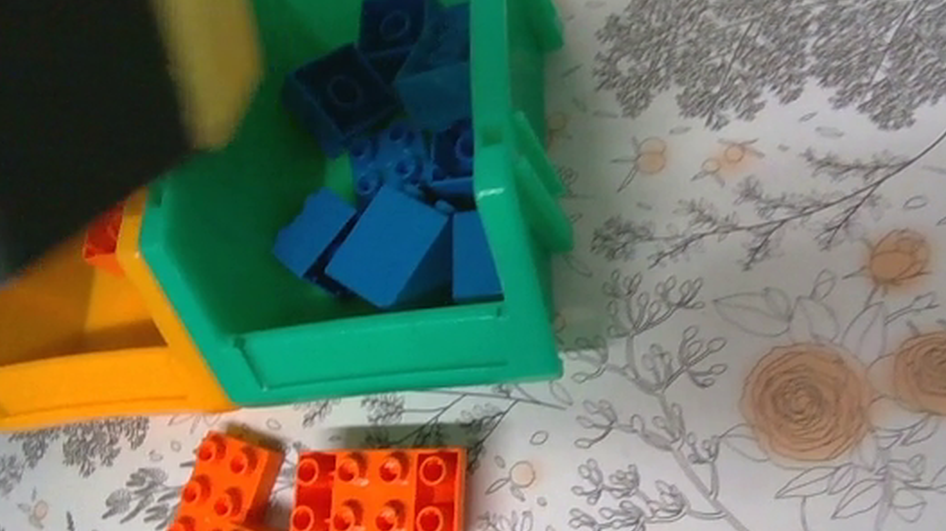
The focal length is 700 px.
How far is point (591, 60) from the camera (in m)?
0.283
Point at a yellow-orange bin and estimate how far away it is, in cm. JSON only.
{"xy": [69, 325], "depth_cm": 30.7}
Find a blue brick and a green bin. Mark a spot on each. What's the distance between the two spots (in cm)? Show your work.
Blue brick: pixel (392, 259), depth ≈ 24.1 cm
Green bin: pixel (280, 339), depth ≈ 22.9 cm
Difference across the image ≈ 4.4 cm
Depth difference = 24.1 - 22.9 = 1.2 cm
Distance = sqrt(difference across the image^2 + depth difference^2) = sqrt(4.4^2 + 1.2^2) = 4.6 cm
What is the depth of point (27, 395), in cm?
26.4
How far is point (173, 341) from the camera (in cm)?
23.4
